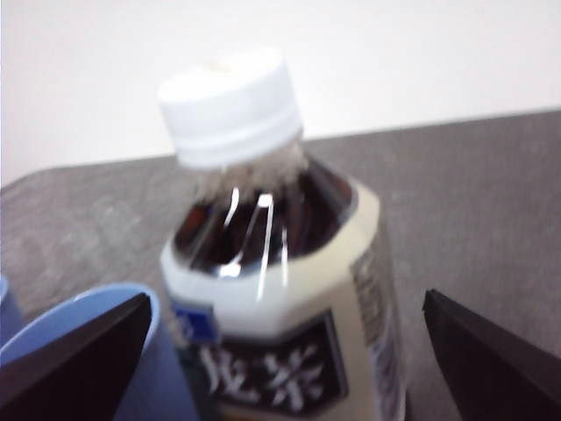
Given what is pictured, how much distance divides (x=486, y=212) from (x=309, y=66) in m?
0.342

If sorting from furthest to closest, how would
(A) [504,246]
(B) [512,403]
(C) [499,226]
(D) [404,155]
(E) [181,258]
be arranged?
1. (D) [404,155]
2. (C) [499,226]
3. (A) [504,246]
4. (E) [181,258]
5. (B) [512,403]

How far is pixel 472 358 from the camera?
0.314 ft

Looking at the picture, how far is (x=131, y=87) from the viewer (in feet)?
2.322

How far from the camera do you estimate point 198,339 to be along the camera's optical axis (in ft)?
0.329

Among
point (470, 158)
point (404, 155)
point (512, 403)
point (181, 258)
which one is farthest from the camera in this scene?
point (404, 155)

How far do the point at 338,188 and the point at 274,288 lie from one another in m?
0.038

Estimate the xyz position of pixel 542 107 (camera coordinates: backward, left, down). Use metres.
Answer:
(-0.520, -0.334, -0.134)

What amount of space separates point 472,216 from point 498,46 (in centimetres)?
26.1

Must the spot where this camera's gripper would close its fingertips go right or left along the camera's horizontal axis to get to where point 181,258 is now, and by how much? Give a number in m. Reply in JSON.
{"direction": "left", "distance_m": 0.029}

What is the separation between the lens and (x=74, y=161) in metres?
0.855

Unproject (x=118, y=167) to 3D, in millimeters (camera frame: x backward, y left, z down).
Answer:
(-783, 333, -83)

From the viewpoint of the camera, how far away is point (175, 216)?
539mm

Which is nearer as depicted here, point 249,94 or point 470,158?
point 249,94

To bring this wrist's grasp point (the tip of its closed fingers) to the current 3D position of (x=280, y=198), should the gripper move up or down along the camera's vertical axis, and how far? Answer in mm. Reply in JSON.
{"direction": "up", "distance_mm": 32}

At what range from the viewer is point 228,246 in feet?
0.322

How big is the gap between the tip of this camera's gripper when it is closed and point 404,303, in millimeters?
206

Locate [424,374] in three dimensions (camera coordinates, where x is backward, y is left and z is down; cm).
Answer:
(-25.0, -8.6, 10.5)

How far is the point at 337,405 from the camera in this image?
11.3 cm

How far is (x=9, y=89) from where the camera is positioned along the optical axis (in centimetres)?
80.1

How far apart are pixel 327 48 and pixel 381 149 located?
0.165 m

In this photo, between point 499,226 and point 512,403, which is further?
point 499,226

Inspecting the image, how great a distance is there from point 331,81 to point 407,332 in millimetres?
417

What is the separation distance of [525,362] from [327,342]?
0.044 m

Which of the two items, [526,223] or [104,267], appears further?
[104,267]

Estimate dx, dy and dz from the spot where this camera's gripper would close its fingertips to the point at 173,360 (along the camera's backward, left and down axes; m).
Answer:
(-0.074, 0.057, 0.045)

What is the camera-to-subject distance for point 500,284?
29.5 centimetres
